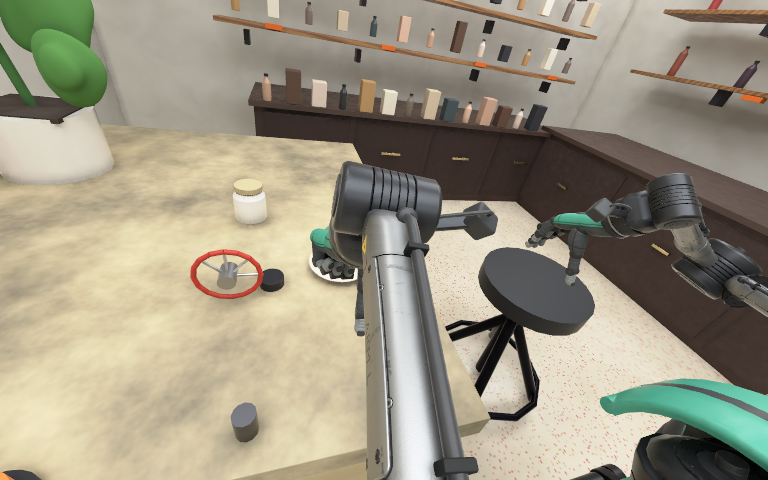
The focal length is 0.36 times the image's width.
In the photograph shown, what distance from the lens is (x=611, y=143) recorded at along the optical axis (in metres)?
2.911

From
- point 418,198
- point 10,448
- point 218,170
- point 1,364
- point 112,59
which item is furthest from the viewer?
point 112,59

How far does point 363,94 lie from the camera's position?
7.764 ft

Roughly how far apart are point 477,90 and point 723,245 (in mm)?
3672

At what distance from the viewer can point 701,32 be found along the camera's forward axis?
9.780ft

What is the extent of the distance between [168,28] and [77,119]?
8.481ft

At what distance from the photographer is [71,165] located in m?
0.874

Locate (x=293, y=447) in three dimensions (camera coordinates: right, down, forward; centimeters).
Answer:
(-13.5, 30.9, 44.4)

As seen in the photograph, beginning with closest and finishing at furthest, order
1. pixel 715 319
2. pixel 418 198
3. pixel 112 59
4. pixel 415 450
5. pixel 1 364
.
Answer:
pixel 415 450, pixel 418 198, pixel 1 364, pixel 715 319, pixel 112 59

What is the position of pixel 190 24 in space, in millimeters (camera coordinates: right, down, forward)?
(-1732, -1929, 2674)

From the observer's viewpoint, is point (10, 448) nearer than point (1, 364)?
Yes

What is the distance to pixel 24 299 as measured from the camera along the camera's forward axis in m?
0.565

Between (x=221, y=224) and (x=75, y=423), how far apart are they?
52.2 centimetres

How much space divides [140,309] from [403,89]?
3514 millimetres

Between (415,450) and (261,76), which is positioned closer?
(415,450)

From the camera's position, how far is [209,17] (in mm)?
2678

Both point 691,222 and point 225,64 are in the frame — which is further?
point 225,64

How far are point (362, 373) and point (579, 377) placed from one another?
1687 millimetres

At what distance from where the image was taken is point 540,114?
2880mm

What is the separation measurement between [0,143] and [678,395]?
1398mm

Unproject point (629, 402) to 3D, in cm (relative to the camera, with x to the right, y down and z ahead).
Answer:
(20.8, 13.8, 25.3)

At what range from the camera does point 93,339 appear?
1.723 feet

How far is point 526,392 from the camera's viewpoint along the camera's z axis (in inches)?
58.90
